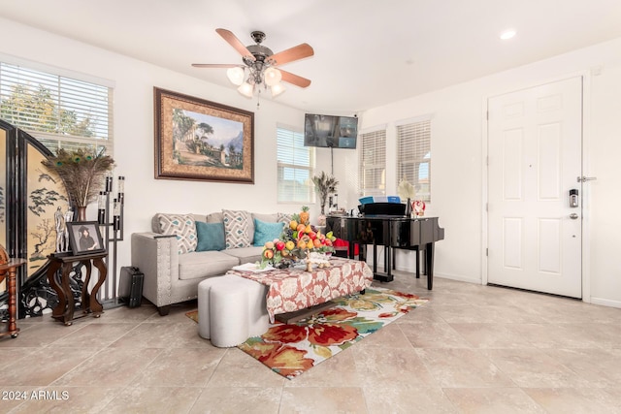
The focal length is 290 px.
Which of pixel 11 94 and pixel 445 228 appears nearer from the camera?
pixel 11 94

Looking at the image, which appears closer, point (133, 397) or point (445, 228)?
point (133, 397)

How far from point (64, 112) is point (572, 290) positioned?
233 inches

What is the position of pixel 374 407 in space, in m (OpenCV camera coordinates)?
(0.34, 1.06, 1.53)

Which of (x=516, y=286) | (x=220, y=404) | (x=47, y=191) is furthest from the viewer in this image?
(x=516, y=286)

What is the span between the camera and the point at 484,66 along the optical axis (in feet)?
11.9

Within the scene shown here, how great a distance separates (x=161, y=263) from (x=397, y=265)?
3.57 m

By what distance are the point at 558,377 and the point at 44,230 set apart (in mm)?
4337

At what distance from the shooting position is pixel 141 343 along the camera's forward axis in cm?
223

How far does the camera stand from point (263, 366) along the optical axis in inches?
75.4

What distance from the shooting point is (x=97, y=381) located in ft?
5.70

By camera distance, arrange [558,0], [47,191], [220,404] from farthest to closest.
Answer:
[47,191] → [558,0] → [220,404]

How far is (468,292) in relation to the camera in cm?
361

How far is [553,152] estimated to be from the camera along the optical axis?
3.41 metres

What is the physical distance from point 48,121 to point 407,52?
12.7ft

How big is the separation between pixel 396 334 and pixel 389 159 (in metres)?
3.23

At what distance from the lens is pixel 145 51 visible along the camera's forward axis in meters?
3.28

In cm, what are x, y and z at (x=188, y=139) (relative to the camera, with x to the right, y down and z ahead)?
(-165, -92, 392)

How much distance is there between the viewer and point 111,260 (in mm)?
3311

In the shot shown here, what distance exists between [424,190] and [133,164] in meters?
4.08

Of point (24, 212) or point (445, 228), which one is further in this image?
point (445, 228)

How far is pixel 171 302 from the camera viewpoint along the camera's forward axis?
2.84 meters

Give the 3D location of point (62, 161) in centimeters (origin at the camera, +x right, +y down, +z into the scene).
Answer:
(-235, -43, 275)
